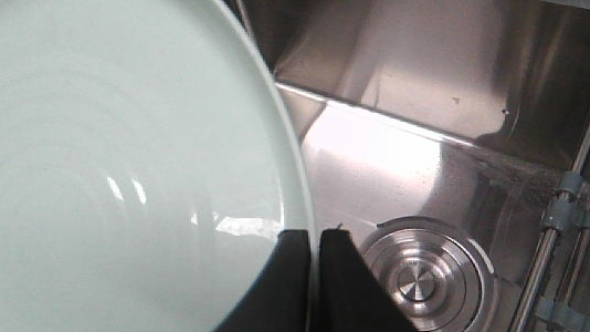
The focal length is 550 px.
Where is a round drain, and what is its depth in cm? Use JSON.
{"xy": [428, 278], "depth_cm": 49.0}
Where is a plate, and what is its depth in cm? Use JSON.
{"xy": [108, 185], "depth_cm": 15.5}
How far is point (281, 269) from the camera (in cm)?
9.6
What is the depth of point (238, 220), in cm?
14.6
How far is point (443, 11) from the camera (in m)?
0.472
